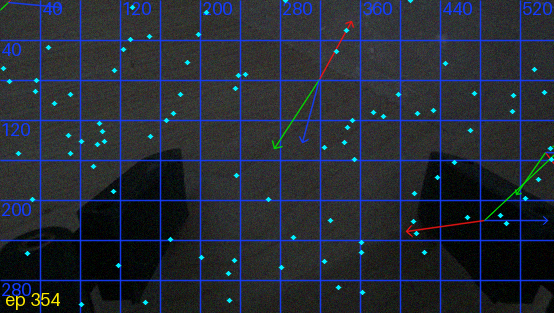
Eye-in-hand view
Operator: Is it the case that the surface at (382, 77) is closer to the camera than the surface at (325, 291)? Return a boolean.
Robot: false
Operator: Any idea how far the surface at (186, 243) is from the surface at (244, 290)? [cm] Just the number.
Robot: 2.5
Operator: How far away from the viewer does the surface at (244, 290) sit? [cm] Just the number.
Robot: 8.9
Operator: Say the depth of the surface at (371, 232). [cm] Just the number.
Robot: 9.7
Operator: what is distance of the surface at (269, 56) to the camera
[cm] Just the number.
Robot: 13.3
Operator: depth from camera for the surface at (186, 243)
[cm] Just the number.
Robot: 9.5
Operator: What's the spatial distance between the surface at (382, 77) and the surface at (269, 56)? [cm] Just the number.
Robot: 5.2
